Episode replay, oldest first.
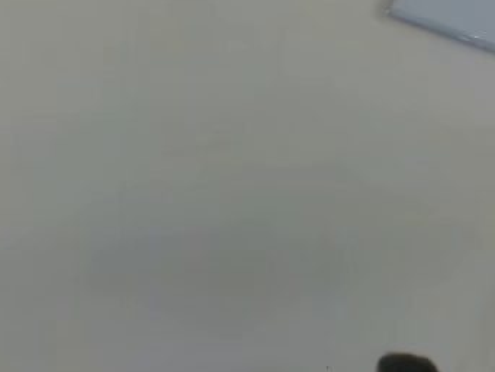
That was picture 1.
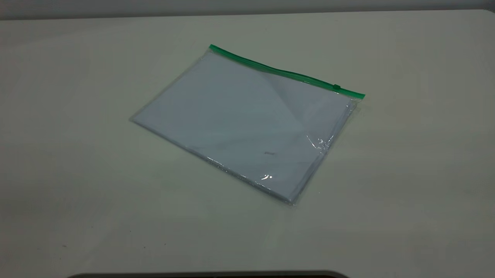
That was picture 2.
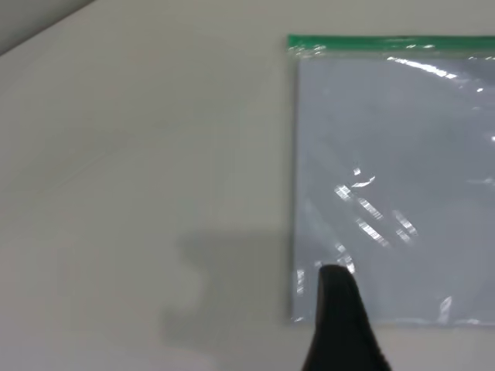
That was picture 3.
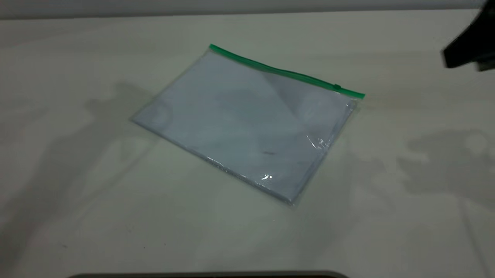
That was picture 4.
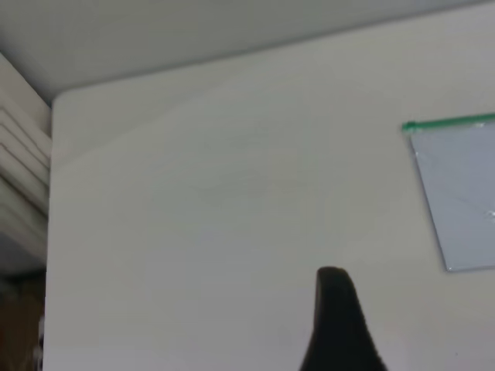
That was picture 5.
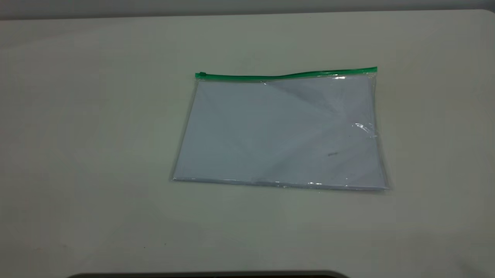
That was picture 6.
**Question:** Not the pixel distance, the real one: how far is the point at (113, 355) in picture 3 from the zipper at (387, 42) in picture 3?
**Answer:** ~0.340 m.

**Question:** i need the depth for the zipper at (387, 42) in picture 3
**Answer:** ~0.403 m.

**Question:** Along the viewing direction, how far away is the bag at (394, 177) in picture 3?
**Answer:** ~0.390 m.

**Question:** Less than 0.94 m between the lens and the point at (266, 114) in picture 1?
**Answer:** Yes.

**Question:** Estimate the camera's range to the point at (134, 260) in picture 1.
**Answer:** ~0.501 m.

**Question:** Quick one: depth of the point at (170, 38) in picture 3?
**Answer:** ~0.419 m.

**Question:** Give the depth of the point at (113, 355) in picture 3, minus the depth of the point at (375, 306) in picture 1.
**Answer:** -0.109 m.

